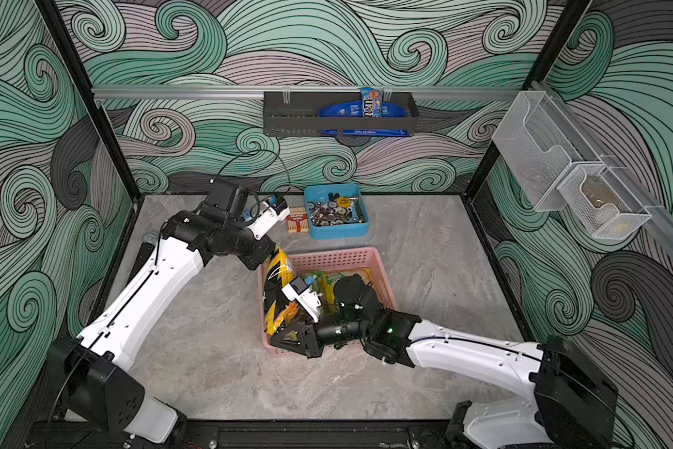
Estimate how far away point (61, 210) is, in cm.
87.7
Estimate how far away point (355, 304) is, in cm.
59.2
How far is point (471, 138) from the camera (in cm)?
110.7
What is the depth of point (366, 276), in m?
0.952
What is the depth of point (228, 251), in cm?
63.6
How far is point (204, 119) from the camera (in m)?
1.057
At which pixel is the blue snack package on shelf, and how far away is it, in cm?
(371, 104), 91.5 cm
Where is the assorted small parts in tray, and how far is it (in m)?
(337, 211), 1.174 m
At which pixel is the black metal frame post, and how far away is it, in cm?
(109, 128), 106.2 cm
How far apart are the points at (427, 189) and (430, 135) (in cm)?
23.5
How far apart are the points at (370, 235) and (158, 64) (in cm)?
78.9
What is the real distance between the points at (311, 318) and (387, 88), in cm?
66.6
